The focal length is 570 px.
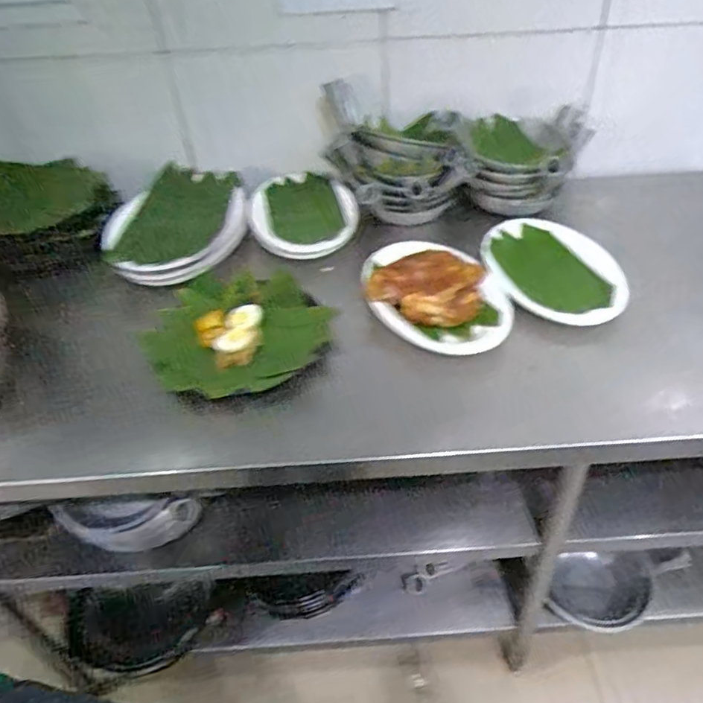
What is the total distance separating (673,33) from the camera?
1089 millimetres

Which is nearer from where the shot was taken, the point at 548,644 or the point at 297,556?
the point at 297,556

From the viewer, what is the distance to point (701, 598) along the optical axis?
1170 millimetres

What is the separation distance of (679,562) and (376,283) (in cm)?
92.5

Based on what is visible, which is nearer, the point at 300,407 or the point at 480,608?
the point at 300,407

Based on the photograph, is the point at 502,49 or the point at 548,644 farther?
the point at 548,644

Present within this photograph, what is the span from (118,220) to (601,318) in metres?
0.933

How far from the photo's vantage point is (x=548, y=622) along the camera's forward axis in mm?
1203

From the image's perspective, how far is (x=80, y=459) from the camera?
781 millimetres

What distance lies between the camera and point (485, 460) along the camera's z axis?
0.700m

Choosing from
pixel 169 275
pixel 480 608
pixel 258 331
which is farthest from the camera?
pixel 480 608

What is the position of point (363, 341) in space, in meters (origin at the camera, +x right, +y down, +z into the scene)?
(0.019, -0.015, 0.829)

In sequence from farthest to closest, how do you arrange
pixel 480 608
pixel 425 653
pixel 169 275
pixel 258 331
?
pixel 425 653, pixel 480 608, pixel 169 275, pixel 258 331

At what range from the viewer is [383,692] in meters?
1.331

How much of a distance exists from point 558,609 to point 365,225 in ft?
2.972

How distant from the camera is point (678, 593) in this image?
118.5 centimetres

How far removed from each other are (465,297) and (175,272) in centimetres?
49.9

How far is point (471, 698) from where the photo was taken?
4.252 ft

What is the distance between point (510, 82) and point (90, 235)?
0.893 meters

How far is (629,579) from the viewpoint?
1.215 meters

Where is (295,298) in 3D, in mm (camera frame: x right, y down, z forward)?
(-92, -89, 940)

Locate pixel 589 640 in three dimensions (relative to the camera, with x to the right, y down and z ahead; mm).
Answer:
(578, 701, 1366)

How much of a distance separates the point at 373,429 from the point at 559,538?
45.2 centimetres
